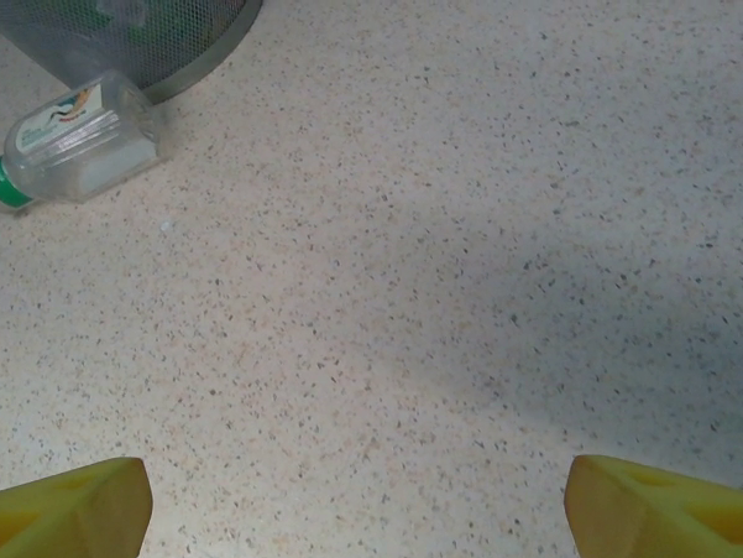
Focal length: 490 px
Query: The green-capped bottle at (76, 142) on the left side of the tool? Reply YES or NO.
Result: YES
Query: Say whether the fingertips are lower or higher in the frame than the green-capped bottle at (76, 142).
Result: lower
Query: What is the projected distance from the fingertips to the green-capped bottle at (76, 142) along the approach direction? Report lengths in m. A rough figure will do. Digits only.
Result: 0.29
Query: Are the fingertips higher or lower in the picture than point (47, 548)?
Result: higher
